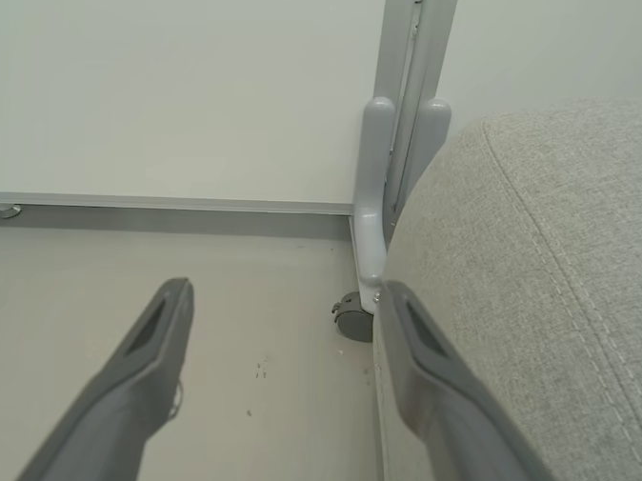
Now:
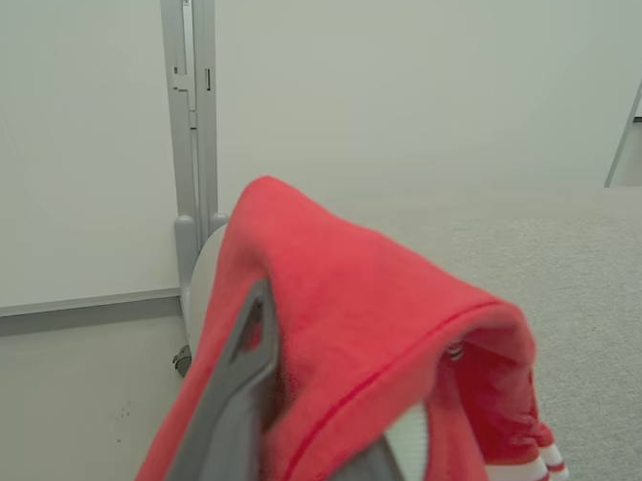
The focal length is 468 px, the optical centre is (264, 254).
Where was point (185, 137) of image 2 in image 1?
out of view
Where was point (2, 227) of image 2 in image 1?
[131, 88]
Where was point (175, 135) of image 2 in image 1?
out of view
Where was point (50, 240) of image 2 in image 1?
[191, 114]
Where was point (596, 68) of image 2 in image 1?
out of view
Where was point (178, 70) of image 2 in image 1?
out of view
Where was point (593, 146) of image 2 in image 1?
out of view
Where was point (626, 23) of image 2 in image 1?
out of view
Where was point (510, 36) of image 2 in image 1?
out of view
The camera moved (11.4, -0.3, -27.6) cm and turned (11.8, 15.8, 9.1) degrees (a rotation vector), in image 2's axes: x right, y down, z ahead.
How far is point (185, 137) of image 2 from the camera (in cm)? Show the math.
Match in image 1: out of view, so can't triangulate
Depth by eye ≈ 84.0 cm
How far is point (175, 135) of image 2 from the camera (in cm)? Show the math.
Match in image 1: out of view, so can't triangulate
Depth by eye ≈ 83.4 cm
